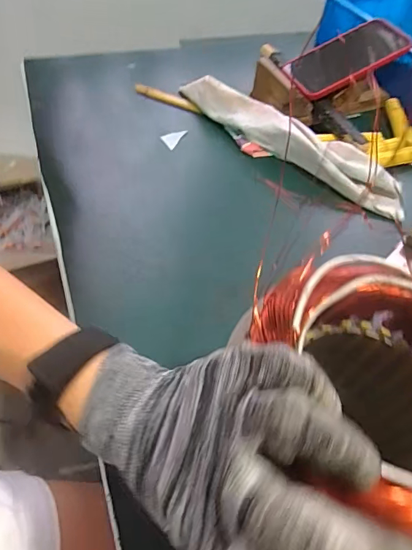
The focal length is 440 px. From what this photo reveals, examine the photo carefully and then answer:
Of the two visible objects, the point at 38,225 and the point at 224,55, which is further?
the point at 38,225

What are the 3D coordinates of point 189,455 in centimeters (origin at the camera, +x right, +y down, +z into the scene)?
(-0.7, 7.0, 17.0)

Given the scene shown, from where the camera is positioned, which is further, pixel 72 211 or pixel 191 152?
pixel 191 152

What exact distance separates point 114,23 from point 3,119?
64.5 cm

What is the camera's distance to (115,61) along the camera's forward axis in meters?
0.668

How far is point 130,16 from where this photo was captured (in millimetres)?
1450

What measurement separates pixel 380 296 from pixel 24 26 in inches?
62.83

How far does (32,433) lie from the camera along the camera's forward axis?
40.78 inches

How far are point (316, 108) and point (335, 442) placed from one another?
1.758 ft

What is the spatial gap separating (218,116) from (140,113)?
0.106 m

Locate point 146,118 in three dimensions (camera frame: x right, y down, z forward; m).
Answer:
(-0.080, -0.211, 0.581)

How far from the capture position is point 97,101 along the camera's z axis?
609mm

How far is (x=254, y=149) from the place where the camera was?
0.556 meters

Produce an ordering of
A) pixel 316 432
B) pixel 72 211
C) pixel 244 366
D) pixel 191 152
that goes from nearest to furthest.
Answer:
pixel 316 432
pixel 244 366
pixel 72 211
pixel 191 152

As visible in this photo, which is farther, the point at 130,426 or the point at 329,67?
the point at 329,67

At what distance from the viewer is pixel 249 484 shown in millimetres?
145

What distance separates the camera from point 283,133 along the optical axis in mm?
536

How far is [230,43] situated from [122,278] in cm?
48.5

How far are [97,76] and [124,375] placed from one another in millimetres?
555

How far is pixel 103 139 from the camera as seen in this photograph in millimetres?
568

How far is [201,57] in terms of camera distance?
27.65 inches

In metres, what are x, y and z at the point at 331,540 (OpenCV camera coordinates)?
(0.036, 0.076, 0.128)

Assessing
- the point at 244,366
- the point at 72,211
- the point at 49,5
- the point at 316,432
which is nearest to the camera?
the point at 316,432
